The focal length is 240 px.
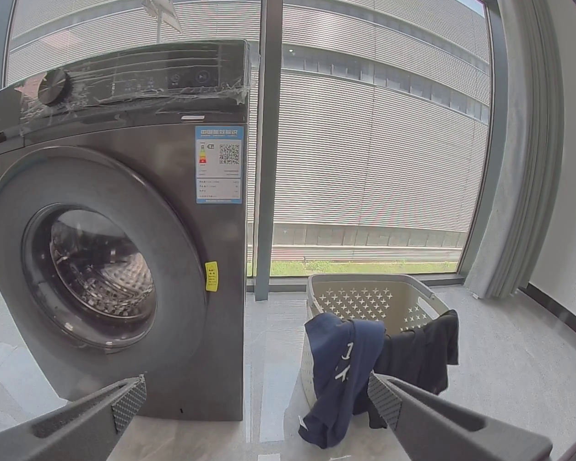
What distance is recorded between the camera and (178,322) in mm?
365

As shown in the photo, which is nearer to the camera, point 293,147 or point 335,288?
point 335,288

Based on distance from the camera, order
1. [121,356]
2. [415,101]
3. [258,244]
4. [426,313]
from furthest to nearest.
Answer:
[415,101] > [258,244] > [426,313] > [121,356]

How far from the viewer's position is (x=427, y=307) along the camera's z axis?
652mm

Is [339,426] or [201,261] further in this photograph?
[339,426]

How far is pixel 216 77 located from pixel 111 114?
0.16m

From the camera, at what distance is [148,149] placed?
0.968 ft

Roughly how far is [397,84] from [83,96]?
135.1 centimetres

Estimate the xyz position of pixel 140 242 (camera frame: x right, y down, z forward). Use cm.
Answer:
(-22.3, 1.4, 32.0)

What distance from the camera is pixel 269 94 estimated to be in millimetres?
879

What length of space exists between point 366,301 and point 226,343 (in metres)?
0.51

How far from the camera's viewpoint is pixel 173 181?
1.036 feet

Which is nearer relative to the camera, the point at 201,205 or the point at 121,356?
the point at 201,205

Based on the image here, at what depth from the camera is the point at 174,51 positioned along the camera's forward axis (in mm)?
264

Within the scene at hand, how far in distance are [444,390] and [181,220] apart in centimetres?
75.1

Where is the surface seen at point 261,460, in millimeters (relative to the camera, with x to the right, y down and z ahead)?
(-46, 567, 427)

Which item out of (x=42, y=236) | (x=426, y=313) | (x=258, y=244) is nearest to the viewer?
(x=42, y=236)

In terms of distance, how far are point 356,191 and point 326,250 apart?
35.6 cm

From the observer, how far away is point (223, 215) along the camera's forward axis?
1.132 ft

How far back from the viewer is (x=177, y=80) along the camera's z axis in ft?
0.89

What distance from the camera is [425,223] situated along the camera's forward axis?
1.42 metres

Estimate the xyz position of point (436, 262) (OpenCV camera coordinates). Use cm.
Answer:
(104.0, 19.9, 154.2)

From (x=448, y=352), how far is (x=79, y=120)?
91.4 cm
